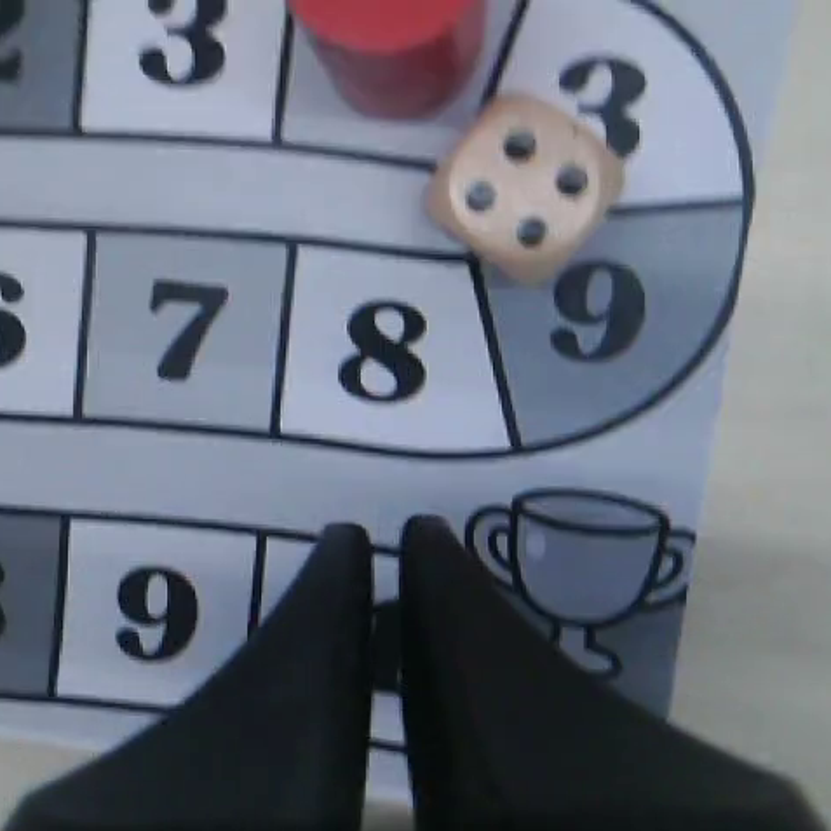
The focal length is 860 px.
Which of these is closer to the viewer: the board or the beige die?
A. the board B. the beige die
B
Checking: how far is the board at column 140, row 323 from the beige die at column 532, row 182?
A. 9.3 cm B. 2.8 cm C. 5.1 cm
A
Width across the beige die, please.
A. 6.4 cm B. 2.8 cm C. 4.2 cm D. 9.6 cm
B
